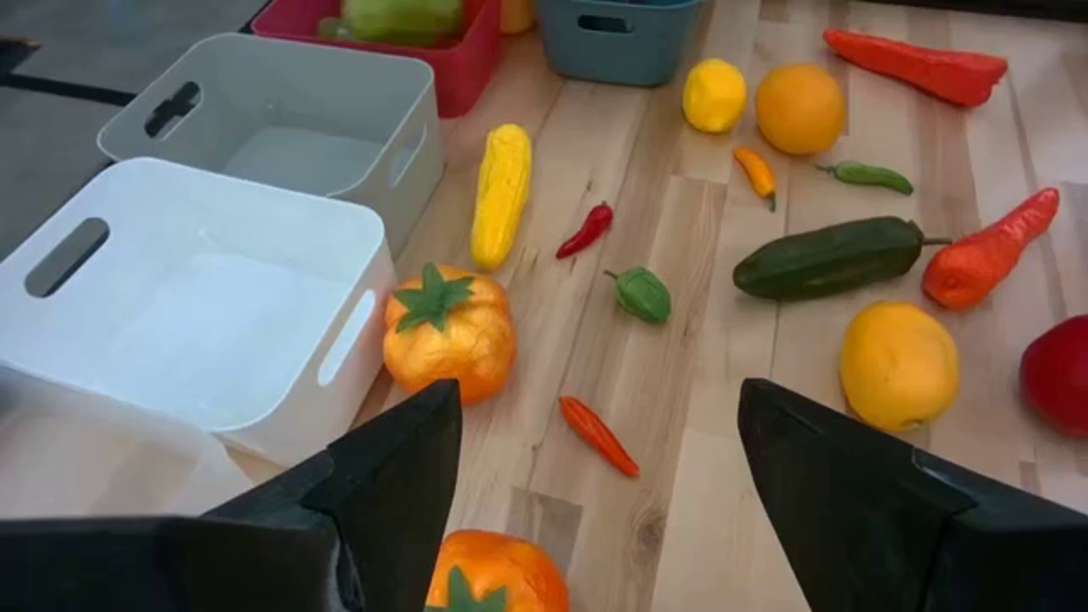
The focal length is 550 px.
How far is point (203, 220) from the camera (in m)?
0.370
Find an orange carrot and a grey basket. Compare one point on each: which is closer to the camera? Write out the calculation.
Orange carrot: pixel (587, 424), depth ≈ 30.8 cm
Grey basket: pixel (293, 116), depth ≈ 46.0 cm
Comparison: 30.8 < 46.0
Answer: orange carrot
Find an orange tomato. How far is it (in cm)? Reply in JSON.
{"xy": [500, 561], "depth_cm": 22.6}
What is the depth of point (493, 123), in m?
0.470
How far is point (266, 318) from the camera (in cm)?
36.5
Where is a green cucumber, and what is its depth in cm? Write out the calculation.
Location: (813, 264)
Edge pixels: (734, 283), (924, 237)
Size in pixels = √((924 - 734)² + (283 - 237)²) = 195 px
True size ≈ 12.6 cm
Distance = focal length × true size / size in pixels = 550 × 12.6 / 195 = 35.5 cm
